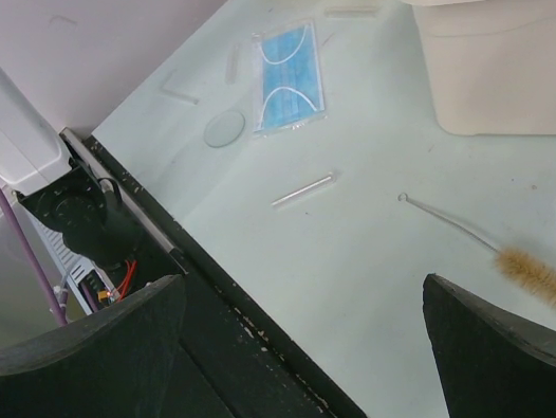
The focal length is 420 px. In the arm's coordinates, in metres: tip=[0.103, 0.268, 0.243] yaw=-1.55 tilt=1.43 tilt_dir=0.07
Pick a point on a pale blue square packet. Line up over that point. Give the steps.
Pale blue square packet: pixel (290, 92)
Going straight down, the gripper lands at: (409, 392)
Offset right in the picture ≈ -0.100 m
Offset up in the picture ≈ 0.372 m
Picture right, in the arm's axes = (cos(yaw), sin(yaw)) = (cos(-1.55), sin(-1.55)) = (0.021, -1.000)
Picture up, in the arm's axes = (-sin(yaw), cos(yaw)) = (1.000, 0.021)
Move = offset right × picture right + offset up × picture up = -0.100 × (0.021, -1.000) + 0.372 × (1.000, 0.021) = (0.370, 0.108) m
Target = tip + move = (0.103, 0.268) + (0.370, 0.108) = (0.473, 0.376) m
Length of the move = √(0.370² + 0.108²) = 0.385 m
Lined up to begin with (within 0.02 m)? 0.385 ≥ 0.02, so no
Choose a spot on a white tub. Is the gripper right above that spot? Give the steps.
White tub: pixel (526, 56)
Going straight down, the gripper lands at: (409, 392)
Offset right in the picture ≈ 0.134 m
Offset up in the picture ≈ 0.211 m
Picture right, in the arm's axes = (cos(yaw), sin(yaw)) = (cos(-1.55), sin(-1.55)) = (0.021, -1.000)
Picture up, in the arm's axes = (-sin(yaw), cos(yaw)) = (1.000, 0.021)
Move = offset right × picture right + offset up × picture up = 0.134 × (0.021, -1.000) + 0.211 × (1.000, 0.021) = (0.214, -0.130) m
Target = tip + move = (0.103, 0.268) + (0.214, -0.130) = (0.317, 0.138) m
Length of the move = √(0.214² + (-0.130)²) = 0.250 m
Lined up (within 0.02 m)? 0.250 ≥ 0.02, so no
